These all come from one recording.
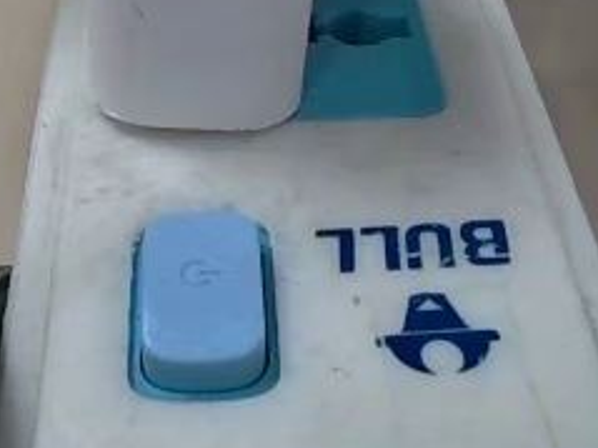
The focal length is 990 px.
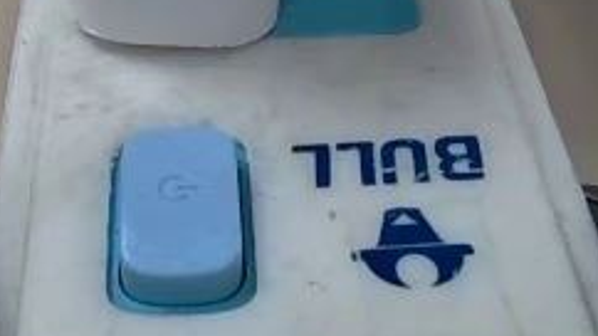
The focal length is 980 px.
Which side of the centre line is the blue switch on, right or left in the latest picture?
Left

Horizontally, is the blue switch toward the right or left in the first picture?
Left

